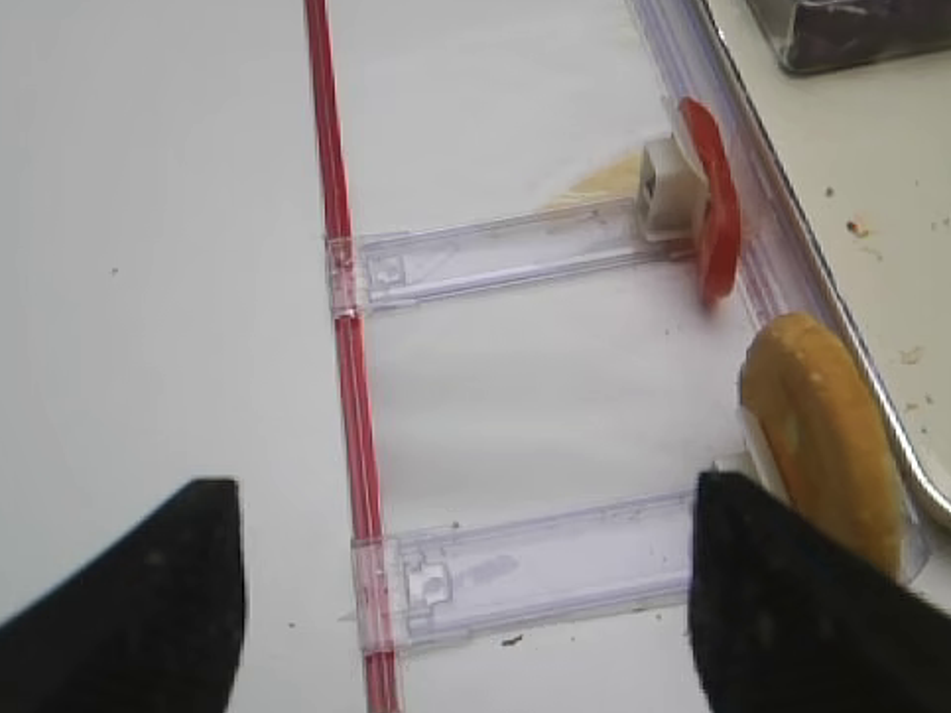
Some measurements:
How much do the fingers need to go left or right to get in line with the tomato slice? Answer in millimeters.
Right by 93 mm
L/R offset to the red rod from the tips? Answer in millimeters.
Left by 38 mm
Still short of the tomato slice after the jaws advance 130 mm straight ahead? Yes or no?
Yes
